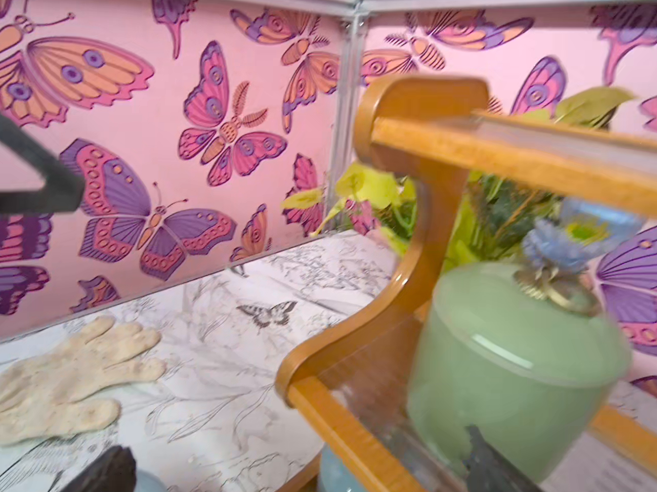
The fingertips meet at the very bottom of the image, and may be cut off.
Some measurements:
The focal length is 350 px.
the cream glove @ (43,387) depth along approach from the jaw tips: 21.0 cm
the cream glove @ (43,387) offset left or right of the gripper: left by 27.2 cm
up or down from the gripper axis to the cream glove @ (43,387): down
